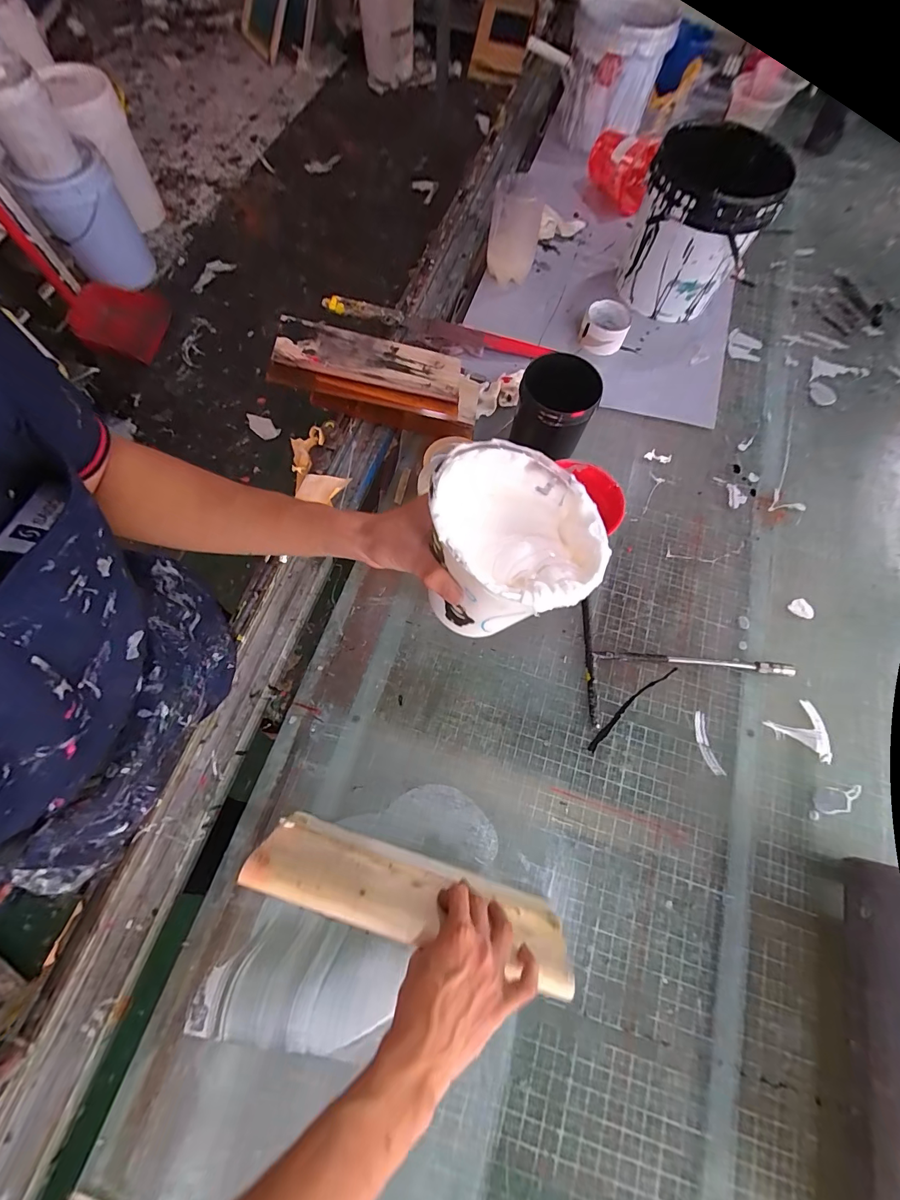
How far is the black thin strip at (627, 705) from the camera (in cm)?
57.4
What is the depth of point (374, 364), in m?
0.649
